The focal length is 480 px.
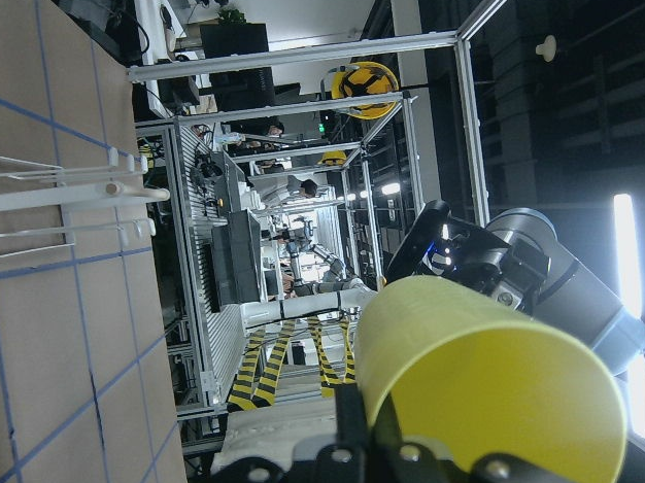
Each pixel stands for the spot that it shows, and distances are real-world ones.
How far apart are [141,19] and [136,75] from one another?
573 millimetres

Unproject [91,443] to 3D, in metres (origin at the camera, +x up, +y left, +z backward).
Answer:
(-0.338, 0.387, -0.798)

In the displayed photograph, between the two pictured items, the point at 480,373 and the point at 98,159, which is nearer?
the point at 480,373

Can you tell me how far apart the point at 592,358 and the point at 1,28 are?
0.848 m

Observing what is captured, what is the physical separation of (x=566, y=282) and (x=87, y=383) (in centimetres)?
75.4

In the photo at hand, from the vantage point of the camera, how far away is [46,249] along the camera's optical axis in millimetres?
736

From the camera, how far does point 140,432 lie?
103.2cm

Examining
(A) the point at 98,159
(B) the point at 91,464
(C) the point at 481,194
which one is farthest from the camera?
(C) the point at 481,194

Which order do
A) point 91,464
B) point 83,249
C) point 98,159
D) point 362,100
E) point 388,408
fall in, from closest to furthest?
point 388,408, point 91,464, point 83,249, point 98,159, point 362,100

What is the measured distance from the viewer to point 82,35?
3.292ft

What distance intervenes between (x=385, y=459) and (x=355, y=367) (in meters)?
0.063

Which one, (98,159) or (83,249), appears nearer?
(83,249)

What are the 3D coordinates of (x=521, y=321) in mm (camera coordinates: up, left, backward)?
(-21, -53, -127)

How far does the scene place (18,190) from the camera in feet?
2.225

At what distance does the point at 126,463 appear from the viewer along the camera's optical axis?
93.3cm

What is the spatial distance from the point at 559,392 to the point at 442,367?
51 mm

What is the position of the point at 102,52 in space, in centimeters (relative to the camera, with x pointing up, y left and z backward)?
(43.9, 50.9, -110.5)

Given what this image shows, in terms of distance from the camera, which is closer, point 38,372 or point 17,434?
point 17,434

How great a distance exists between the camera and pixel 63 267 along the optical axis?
0.785m

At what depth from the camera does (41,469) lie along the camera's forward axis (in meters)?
0.645

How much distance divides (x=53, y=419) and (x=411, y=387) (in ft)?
2.235

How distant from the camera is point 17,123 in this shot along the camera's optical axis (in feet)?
2.292

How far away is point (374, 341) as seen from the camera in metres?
0.162
